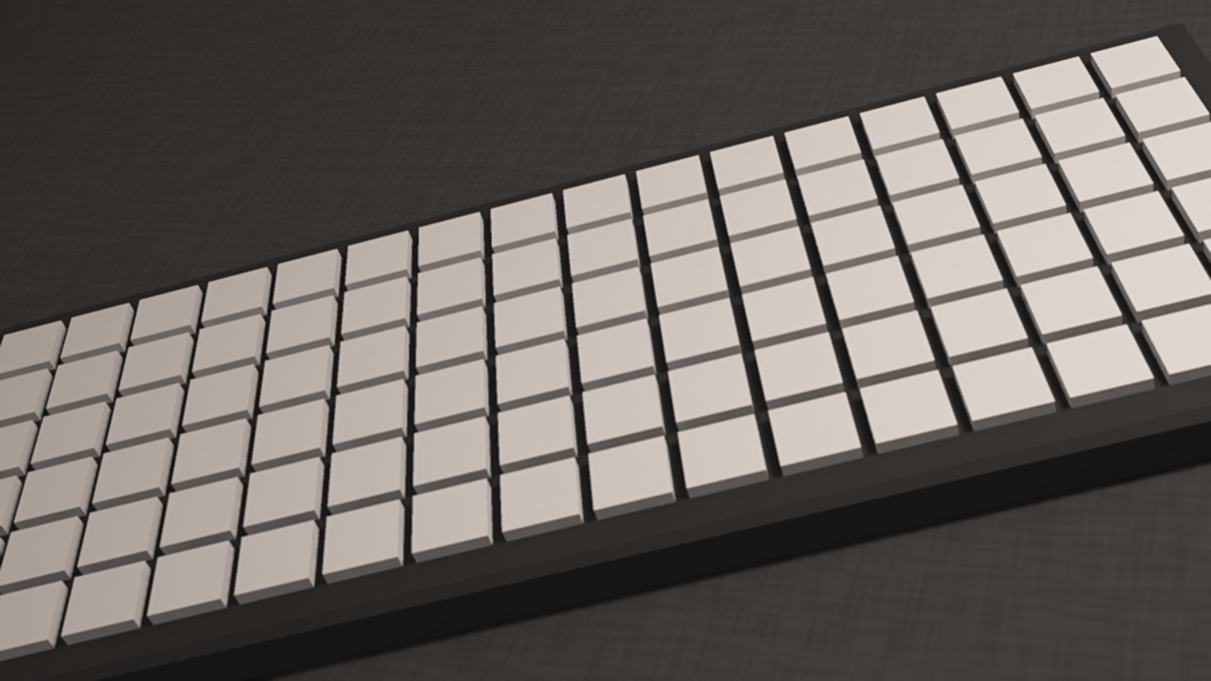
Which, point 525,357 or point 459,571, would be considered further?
point 525,357

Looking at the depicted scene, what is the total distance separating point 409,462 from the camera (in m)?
0.35

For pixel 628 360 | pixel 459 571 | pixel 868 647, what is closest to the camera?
pixel 868 647

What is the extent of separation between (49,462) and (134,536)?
0.140 ft

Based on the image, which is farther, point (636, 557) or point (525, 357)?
point (525, 357)

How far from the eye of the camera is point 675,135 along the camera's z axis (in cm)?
43.8

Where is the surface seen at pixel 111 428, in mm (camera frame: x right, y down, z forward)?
(-117, 21, 378)

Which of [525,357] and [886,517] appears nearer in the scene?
[886,517]

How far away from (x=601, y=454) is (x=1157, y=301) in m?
0.12

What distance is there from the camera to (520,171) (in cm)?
44.5

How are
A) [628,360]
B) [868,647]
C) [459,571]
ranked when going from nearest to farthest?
[868,647]
[459,571]
[628,360]

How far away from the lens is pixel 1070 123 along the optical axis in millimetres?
370

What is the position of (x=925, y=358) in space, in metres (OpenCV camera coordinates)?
(0.065, 0.004, 0.326)

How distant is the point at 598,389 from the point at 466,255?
0.220 ft

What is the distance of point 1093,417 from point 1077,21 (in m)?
0.16

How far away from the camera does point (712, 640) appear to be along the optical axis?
30.8cm

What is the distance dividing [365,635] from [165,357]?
10.8cm

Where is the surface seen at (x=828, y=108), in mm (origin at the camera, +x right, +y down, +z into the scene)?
(60, -62, 429)

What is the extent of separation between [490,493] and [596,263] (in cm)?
7.0

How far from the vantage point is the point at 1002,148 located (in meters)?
0.37

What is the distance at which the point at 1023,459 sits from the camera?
12.01 inches

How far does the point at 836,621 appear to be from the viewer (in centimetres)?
30.4

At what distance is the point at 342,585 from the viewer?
325 millimetres
